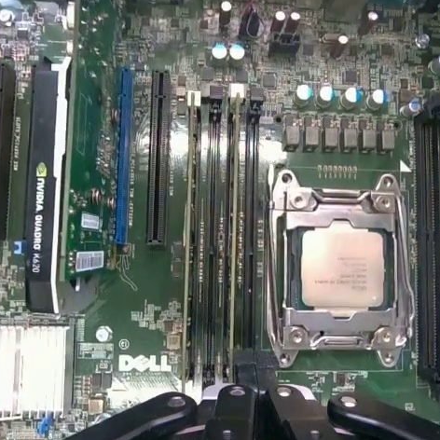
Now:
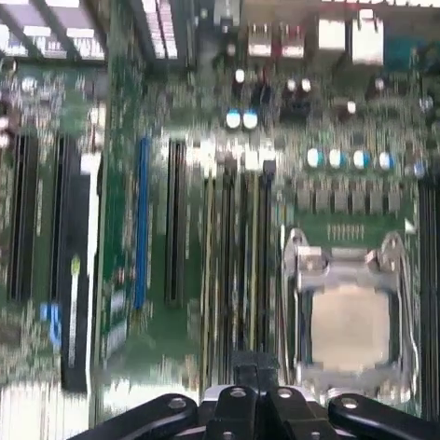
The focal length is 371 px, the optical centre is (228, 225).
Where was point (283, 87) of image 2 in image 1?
[272, 20]
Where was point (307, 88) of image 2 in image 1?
[296, 18]
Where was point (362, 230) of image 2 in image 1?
[355, 171]
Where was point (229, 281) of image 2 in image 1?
[215, 220]
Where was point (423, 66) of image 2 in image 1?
[419, 1]
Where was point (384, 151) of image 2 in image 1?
[378, 89]
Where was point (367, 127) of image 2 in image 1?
[360, 64]
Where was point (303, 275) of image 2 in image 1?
[293, 215]
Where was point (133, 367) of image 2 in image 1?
[113, 312]
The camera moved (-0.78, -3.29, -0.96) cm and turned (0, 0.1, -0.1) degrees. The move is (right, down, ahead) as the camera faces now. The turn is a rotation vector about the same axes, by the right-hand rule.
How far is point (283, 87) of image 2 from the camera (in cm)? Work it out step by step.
Same point in image 1: (272, 20)
Lens distortion: small
With the camera's turn undone = (272, 20) rotated by (0, -0.1, 0.1) degrees = (272, 20)
Shift in y = 20 - 87 = -67 px
Pixels from centre = 20 - 225 = -205 px
Depth = (focal length * move down - pixels from centre * move ahead) / shift = (371 * (-3.29) - (-205) * (-0.96)) / (-67) = (-1220.59 - 196.8) / (-67) = -1417.39 / (-67) = 21.2 cm
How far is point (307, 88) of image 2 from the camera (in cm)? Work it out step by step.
Same point in image 1: (296, 18)
Lens distortion: small
With the camera's turn undone = (296, 18) rotated by (0, -0.1, 0.1) degrees = (296, 18)
Shift in y = 18 - 88 = -70 px
Pixels from centre = 18 - 225 = -207 px
Depth = (focal length * move down - pixels from centre * move ahead) / shift = (371 * (-3.29) - (-207) * (-0.96)) / (-70) = (-1220.59 - 198.72) / (-70) = -1419.31 / (-70) = 20.3 cm
